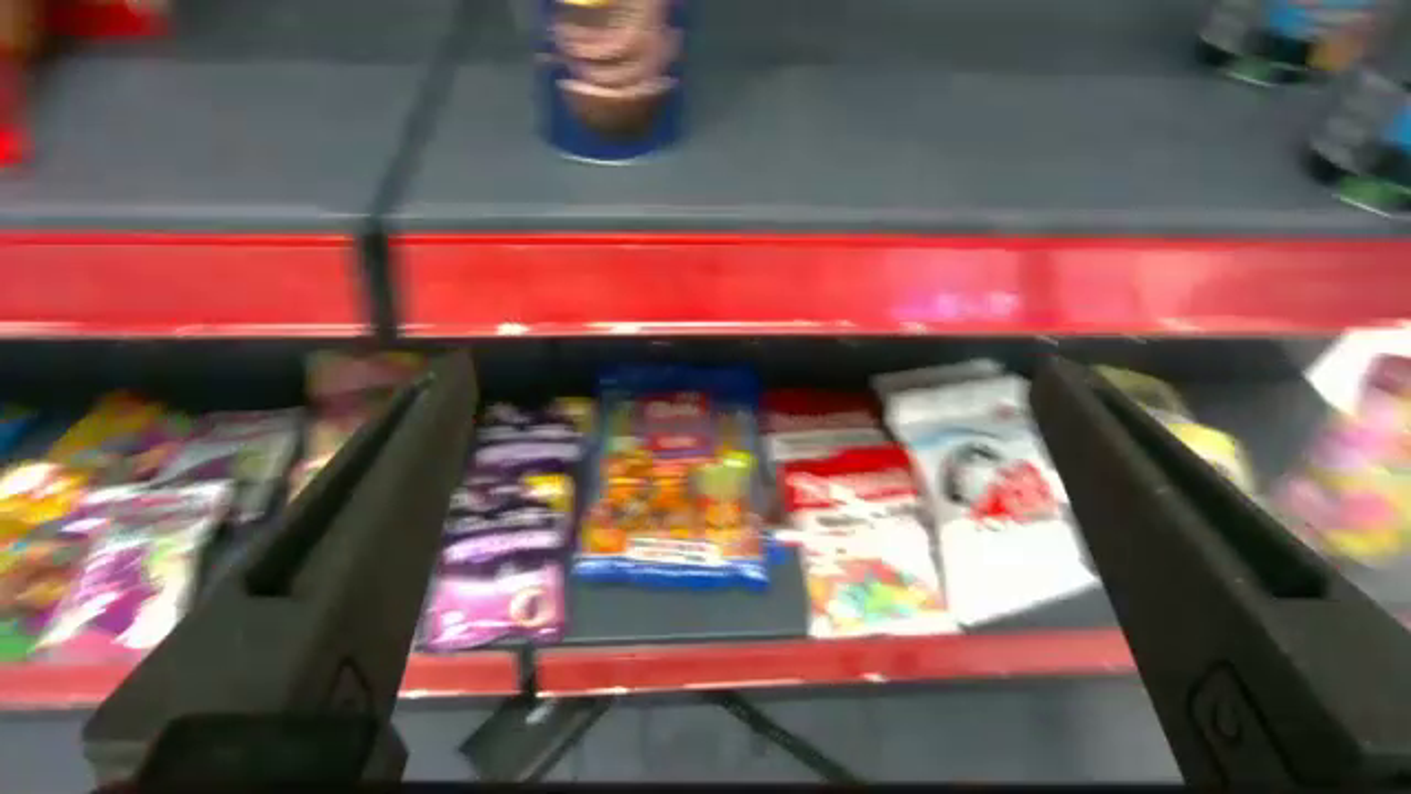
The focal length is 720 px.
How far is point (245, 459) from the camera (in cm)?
66.7
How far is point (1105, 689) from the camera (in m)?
0.99
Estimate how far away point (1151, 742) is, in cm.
96.1
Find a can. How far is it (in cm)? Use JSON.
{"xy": [614, 40], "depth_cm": 26.7}
